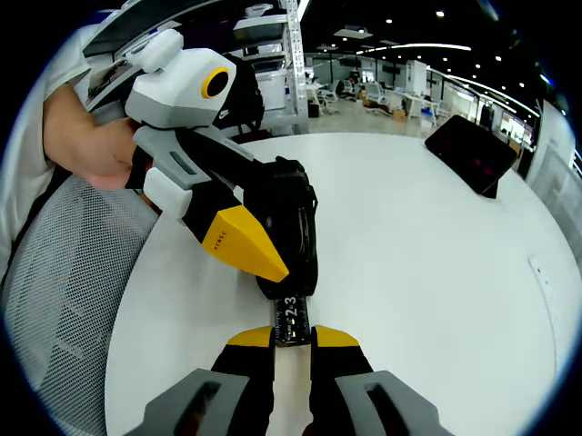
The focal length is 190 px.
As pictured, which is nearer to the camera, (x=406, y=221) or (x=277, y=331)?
(x=277, y=331)

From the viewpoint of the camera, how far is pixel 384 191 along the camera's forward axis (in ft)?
0.802

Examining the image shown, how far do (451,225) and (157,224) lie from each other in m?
0.417

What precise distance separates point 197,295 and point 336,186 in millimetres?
218

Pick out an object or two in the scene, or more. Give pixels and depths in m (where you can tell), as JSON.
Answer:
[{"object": "mesh chair", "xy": [64, 300]}, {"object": "case", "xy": [293, 228], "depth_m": 0.120}]

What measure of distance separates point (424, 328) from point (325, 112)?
13.891ft

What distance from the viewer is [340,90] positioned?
4.074 meters

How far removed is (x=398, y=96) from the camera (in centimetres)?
306.5

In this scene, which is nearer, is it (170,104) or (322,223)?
(170,104)

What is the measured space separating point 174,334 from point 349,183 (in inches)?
10.99

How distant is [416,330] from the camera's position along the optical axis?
0.117m

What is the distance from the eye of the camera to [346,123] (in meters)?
2.776

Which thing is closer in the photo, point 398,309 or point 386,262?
point 398,309

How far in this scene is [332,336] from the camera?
8.7cm

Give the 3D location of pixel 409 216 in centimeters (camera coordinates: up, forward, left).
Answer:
(1.8, 20.6, -14.3)

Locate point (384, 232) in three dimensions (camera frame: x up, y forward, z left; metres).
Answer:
(-0.001, 0.193, -0.098)

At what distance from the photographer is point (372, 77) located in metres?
3.767

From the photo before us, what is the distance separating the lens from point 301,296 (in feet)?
0.429
